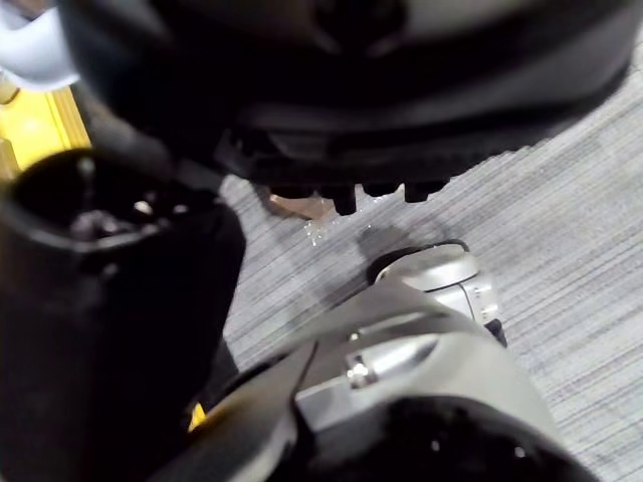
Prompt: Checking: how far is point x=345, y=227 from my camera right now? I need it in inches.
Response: Around 25.9in.

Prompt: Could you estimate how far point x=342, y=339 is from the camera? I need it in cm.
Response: 11.8cm.

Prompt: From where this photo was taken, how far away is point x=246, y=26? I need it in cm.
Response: Depth: 4.2cm.

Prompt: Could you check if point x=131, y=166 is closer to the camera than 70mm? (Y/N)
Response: Y

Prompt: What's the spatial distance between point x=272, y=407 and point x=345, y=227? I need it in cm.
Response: Approximately 58.7cm.

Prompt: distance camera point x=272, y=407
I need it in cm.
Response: About 8.1cm from the camera.

